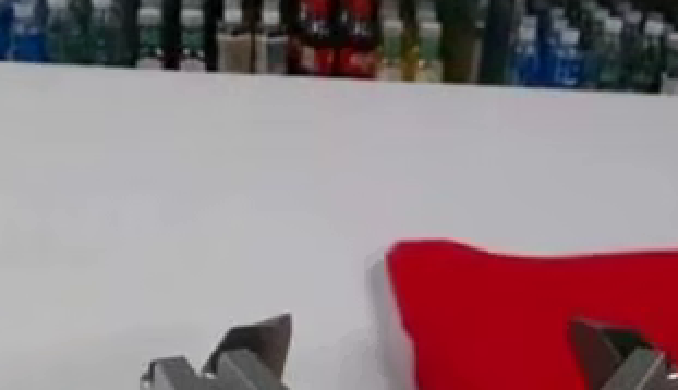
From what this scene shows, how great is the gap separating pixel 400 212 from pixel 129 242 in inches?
5.21

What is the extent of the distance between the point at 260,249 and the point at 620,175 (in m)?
0.22

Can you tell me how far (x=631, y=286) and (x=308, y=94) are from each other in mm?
241

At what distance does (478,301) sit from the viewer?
31.0 cm

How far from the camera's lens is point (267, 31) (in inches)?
50.02

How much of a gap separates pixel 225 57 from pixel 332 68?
193mm

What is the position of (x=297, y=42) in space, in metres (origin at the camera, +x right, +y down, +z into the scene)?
(-0.073, -0.277, 1.300)

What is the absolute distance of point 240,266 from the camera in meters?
0.33

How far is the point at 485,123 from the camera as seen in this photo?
45.8 cm

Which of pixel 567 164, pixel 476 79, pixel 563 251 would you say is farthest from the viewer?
pixel 476 79

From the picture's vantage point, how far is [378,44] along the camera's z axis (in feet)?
4.34

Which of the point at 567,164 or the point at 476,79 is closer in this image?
the point at 567,164

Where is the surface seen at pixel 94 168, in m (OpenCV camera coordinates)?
(-0.129, -0.014, 0.391)

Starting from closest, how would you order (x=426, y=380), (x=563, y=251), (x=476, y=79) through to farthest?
(x=426, y=380)
(x=563, y=251)
(x=476, y=79)

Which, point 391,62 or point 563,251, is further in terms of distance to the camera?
point 391,62

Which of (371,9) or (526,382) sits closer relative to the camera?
(526,382)

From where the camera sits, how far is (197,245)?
0.34 metres

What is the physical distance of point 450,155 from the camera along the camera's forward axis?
16.60 inches

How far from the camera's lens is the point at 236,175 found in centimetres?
39.3

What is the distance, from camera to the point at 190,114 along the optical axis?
0.45 meters

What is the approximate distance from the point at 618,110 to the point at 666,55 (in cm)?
96.8

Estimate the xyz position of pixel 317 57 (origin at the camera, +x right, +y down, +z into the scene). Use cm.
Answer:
(-3.7, -24.9, 129.9)

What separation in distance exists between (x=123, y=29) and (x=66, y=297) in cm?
105.1
